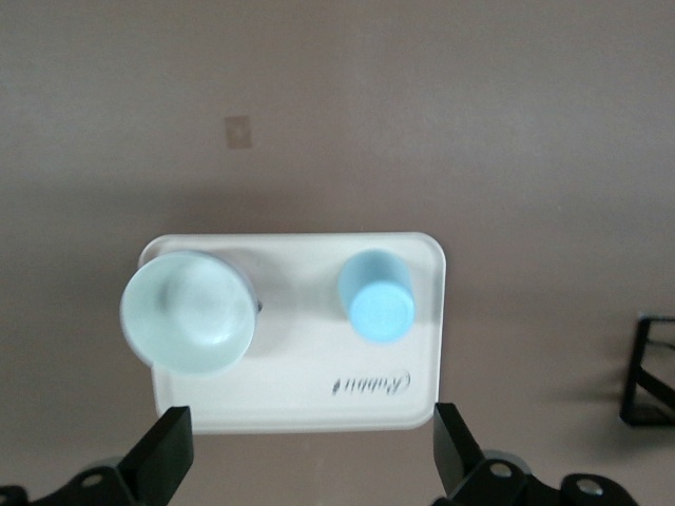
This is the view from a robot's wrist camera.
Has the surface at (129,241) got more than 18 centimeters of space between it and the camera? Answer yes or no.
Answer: Yes
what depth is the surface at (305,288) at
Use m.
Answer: 0.426
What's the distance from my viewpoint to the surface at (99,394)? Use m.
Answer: 0.448
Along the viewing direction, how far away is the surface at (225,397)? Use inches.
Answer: 17.8
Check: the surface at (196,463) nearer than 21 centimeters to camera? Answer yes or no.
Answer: No
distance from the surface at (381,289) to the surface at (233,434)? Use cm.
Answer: 26.9
